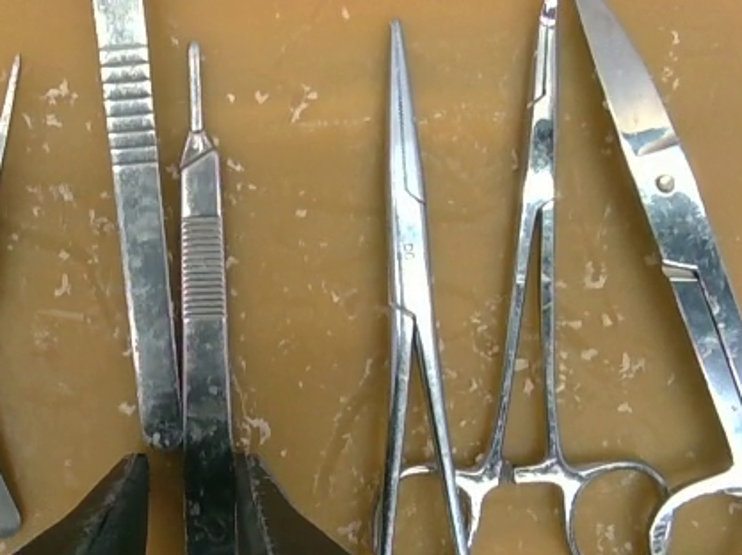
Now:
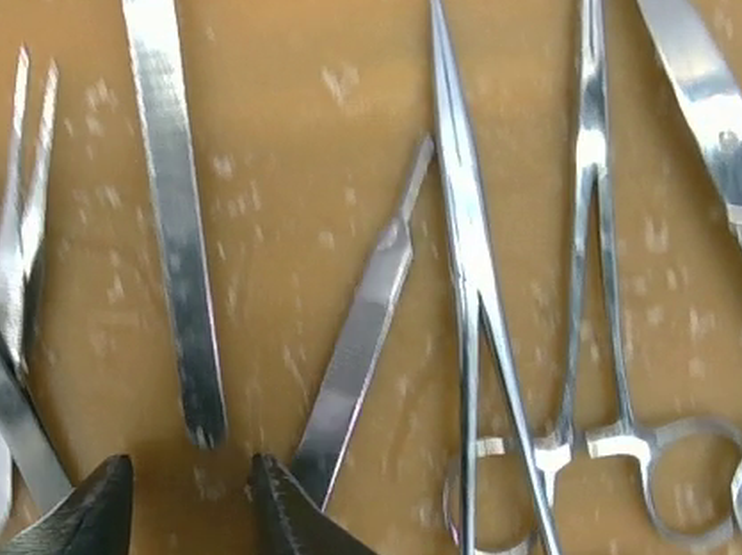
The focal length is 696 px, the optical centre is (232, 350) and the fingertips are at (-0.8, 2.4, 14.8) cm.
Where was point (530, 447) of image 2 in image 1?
[452, 477]
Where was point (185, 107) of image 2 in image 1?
[153, 116]
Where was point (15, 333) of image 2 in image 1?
out of view
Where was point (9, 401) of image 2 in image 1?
out of view
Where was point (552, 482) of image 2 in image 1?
[478, 509]
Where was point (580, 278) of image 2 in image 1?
[519, 312]
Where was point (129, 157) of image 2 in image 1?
[85, 156]
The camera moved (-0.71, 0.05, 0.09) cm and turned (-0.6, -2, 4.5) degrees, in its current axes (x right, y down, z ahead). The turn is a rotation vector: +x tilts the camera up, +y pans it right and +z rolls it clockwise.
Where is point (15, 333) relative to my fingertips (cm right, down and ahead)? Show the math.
Same point in image 1: out of view, so can't triangulate
Depth ≈ 14.2 cm
Right of the camera = (x - centre x) × depth / focal length = (15 - 232) × 14.2 / 696 = -4.4 cm
Down from the camera = (y - centre y) × depth / focal length = (333 - 350) × 14.2 / 696 = -0.3 cm
Offset = (right, down, depth) - fingertips = (-4.4, -0.3, 14.2) - (-0.8, 2.4, 14.8) = (-3.6, -2.7, -0.6) cm
If I closed now, would that point be between the fingertips? no
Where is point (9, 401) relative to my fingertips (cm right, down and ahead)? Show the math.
Same point in image 1: out of view, so can't triangulate
Depth ≈ 14.4 cm
Right of the camera = (x - centre x) × depth / focal length = (9 - 232) × 14.4 / 696 = -4.6 cm
Down from the camera = (y - centre y) × depth / focal length = (401 - 350) × 14.4 / 696 = 1.1 cm
Offset = (right, down, depth) - fingertips = (-4.6, 1.1, 14.4) - (-0.8, 2.4, 14.8) = (-3.8, -1.3, -0.4) cm
If I closed now, would that point be between the fingertips? maybe
